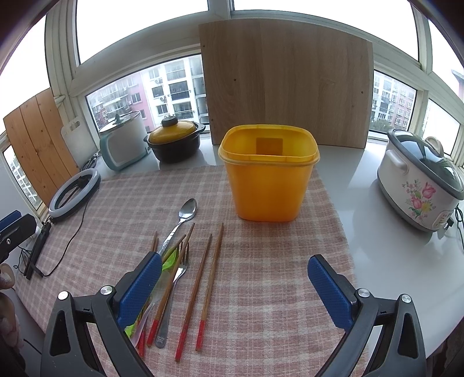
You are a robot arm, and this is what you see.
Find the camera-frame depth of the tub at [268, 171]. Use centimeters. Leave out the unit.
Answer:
22.9
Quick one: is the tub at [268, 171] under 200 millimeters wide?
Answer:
yes
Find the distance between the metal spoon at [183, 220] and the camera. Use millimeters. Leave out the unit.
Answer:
339
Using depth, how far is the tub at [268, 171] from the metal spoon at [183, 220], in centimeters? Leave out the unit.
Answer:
19.8
